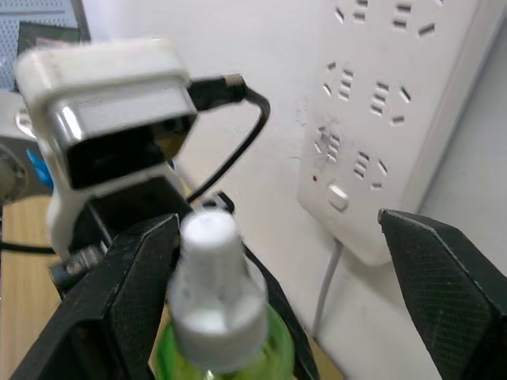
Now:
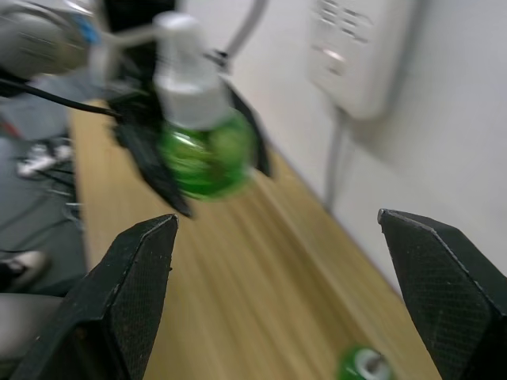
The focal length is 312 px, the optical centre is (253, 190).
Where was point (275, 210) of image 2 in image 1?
hidden
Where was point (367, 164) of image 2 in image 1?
[367, 299]
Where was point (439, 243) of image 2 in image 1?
on the gripper
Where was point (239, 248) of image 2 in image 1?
out of view
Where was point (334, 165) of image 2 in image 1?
[324, 290]
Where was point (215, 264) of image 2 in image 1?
out of view
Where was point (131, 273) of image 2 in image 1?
on the gripper
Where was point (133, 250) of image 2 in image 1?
on the gripper
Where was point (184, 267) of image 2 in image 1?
out of view
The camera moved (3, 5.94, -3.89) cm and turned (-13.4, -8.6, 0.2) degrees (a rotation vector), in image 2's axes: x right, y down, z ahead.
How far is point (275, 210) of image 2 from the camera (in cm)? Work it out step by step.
Same point in image 1: hidden, so can't triangulate
Depth by eye ≈ 40.7 cm
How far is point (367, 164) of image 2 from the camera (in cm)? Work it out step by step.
Same point in image 1: (367, 299)
Lens distortion: small
Corrected for the turn = (367, 299) rotated by (13.4, 8.6, -0.2) degrees = (416, 226)
Parallax in y = 226 - 164 = 62 px
Pixels from centre = 226 - 190 = 36 px
Depth = (focal length × move down - pixels from centre × move ahead) / parallax = (312 × 5.94 - 36 × (-3.89)) / 62 = (1853.28 - (-140.04)) / 62 = 1993.32 / 62 = 32.2 cm
